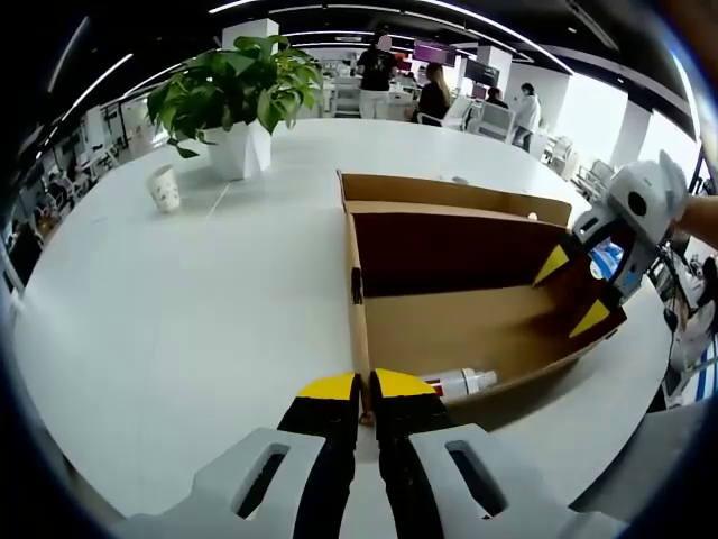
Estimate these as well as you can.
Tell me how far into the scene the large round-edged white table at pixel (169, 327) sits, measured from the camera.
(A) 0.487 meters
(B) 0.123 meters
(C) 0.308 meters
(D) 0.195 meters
D
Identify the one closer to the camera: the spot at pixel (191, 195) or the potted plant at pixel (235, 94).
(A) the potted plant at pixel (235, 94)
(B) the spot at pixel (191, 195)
A
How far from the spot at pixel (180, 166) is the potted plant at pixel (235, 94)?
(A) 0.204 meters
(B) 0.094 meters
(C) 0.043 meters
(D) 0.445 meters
D
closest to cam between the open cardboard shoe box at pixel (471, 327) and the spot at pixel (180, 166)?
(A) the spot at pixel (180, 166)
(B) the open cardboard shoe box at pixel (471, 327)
B
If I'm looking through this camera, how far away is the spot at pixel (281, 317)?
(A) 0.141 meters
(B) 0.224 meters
B
